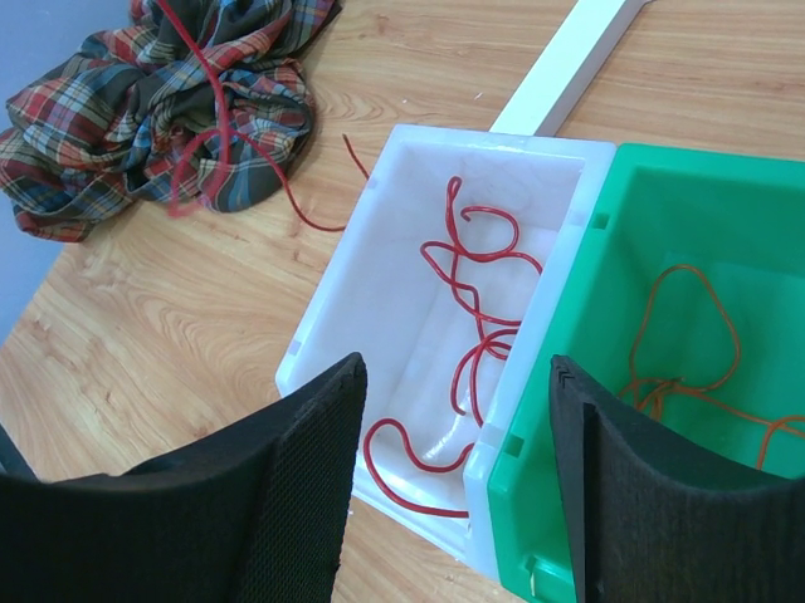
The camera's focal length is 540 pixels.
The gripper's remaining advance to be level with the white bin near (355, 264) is 10.1 centimetres.
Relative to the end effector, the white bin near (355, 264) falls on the left.
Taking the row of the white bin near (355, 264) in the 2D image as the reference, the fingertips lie below it.
